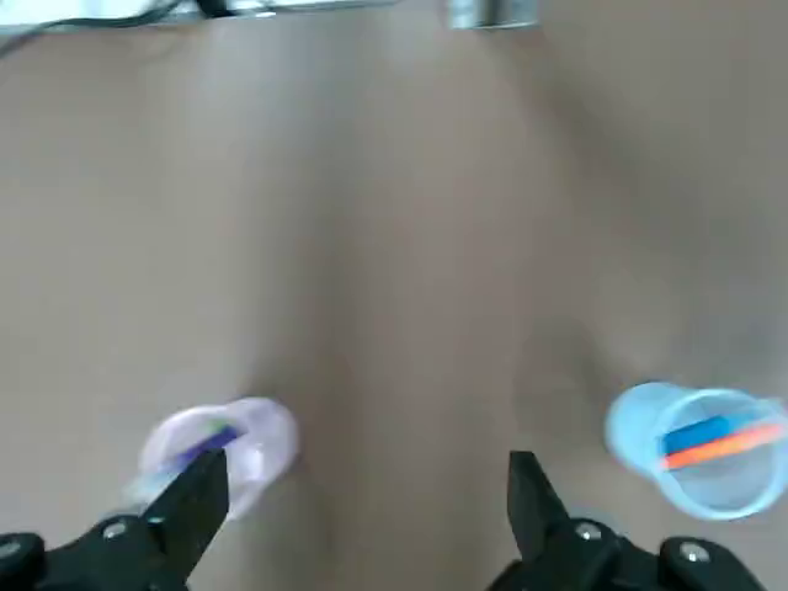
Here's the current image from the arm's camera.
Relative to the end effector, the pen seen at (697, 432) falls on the right.
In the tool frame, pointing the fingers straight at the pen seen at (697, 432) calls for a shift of 10 in right and 3 in down.
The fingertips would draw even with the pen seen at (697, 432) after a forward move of 9 in.
